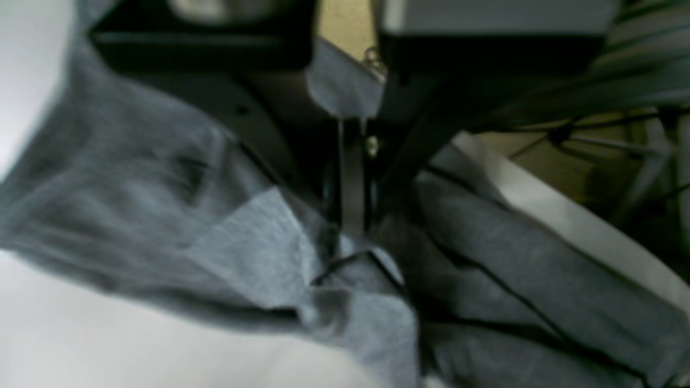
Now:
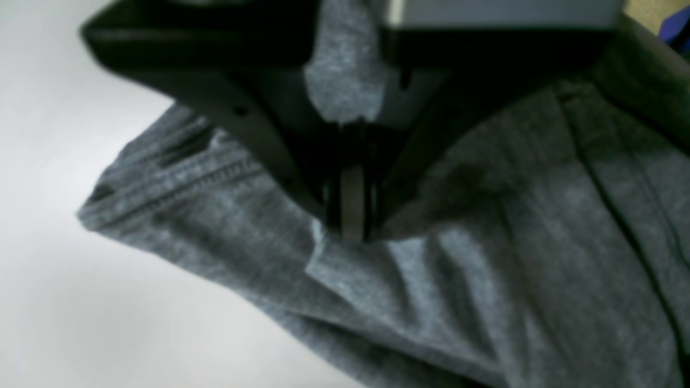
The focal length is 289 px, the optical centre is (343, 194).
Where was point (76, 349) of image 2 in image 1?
out of view
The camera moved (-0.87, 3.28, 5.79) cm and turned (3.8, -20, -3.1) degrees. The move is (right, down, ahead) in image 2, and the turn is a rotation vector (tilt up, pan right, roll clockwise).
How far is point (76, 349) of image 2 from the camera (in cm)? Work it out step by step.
Match in image 1: out of view, so can't triangulate
Depth ≈ 20.3 cm
